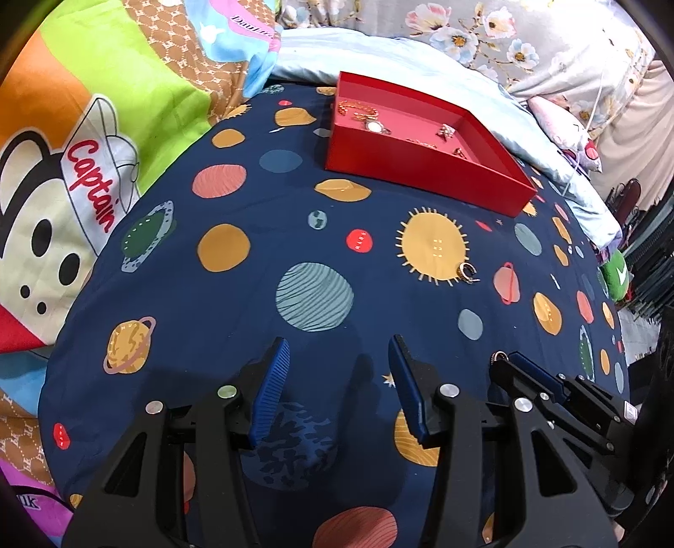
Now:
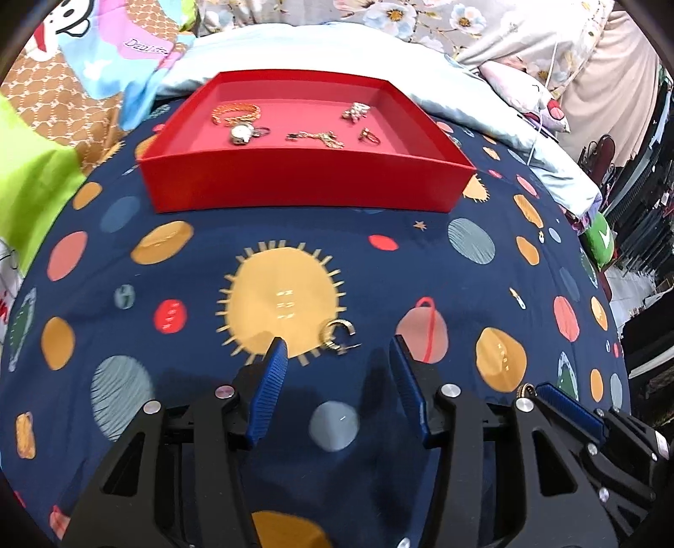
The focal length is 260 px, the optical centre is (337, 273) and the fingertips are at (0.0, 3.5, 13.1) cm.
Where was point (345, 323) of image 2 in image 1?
[471, 265]
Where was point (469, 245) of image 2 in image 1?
[527, 241]
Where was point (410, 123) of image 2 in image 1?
[487, 148]
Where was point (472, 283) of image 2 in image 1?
[531, 263]
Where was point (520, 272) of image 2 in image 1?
[556, 266]
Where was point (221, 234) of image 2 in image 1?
[388, 195]
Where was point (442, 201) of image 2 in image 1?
[511, 209]
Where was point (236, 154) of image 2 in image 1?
[397, 142]
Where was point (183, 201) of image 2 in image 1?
[349, 166]
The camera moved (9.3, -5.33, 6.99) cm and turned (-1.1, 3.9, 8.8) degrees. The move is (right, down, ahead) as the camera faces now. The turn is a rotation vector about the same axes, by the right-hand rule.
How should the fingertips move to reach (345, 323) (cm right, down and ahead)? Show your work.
Same point in image 1: (471, 265)
Lens distortion: too large to triangulate
Depth by eye ≈ 13.9 cm
Right of the camera = (x - centre x) · depth / focal length = (345 - 337) · 13.9 / 260 = 0.4 cm
Down from the camera = (y - centre y) · depth / focal length = (323 - 273) · 13.9 / 260 = 2.7 cm
Offset = (right, down, depth) - fingertips = (0.4, 2.7, 13.9) - (0.0, 3.5, 13.1) = (0.4, -0.8, 0.8) cm
Is that point where the fingertips would close? maybe
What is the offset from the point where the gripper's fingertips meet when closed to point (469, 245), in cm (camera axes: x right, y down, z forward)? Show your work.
Same point in image 1: (527, 241)
Lens distortion: too large to triangulate
Depth by eye ≈ 19.3 cm
Right of the camera ≈ 10.9 cm
Down from the camera ≈ -2.3 cm
Offset = (right, down, depth) - fingertips = (10.9, -2.3, 19.3) - (0.0, 3.5, 13.1) = (10.9, -5.8, 6.2) cm
Is that point where the fingertips would close? no
